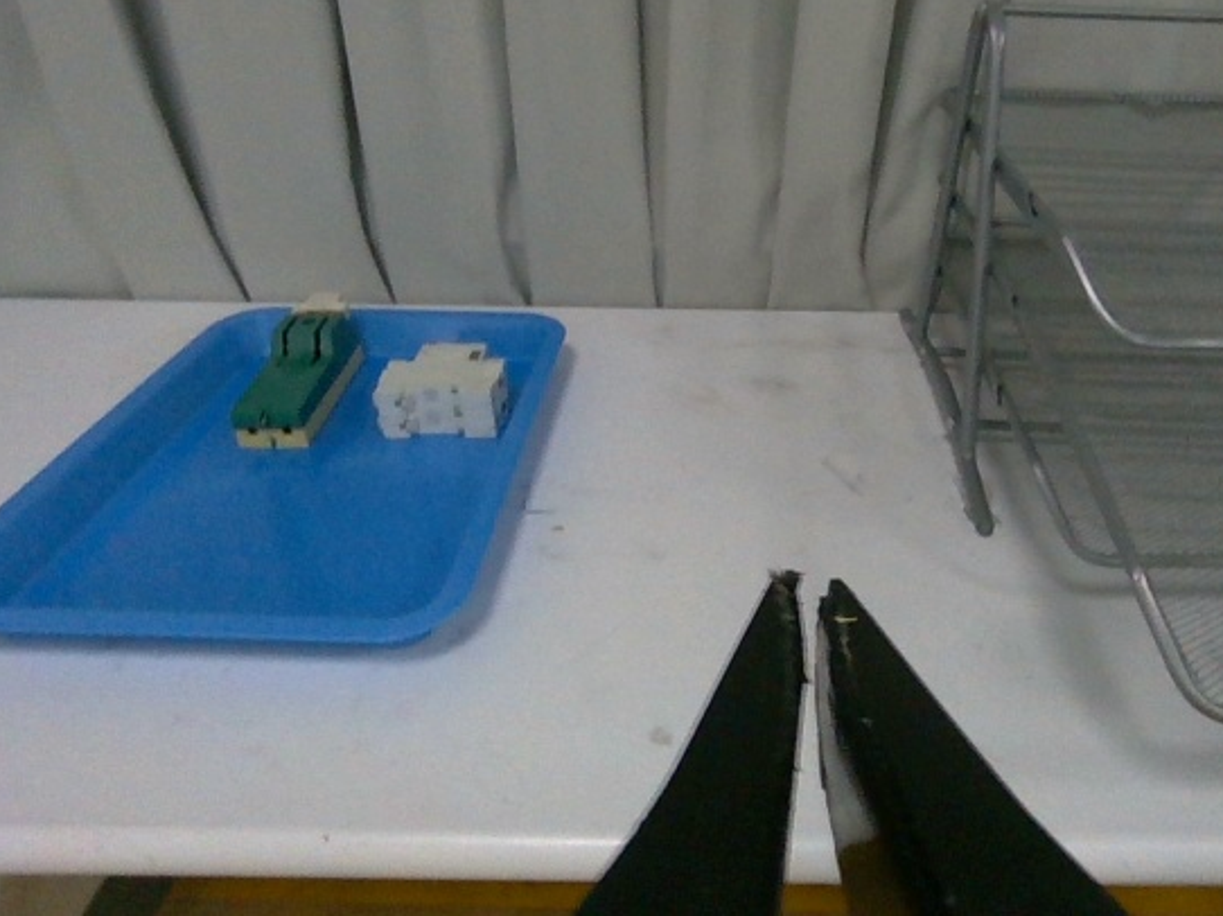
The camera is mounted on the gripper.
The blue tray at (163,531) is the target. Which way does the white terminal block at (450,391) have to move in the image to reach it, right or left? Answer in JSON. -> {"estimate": "left"}
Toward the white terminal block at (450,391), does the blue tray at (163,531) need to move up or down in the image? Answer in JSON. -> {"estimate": "up"}
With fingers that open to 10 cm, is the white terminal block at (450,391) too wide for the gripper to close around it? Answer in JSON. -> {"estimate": false}
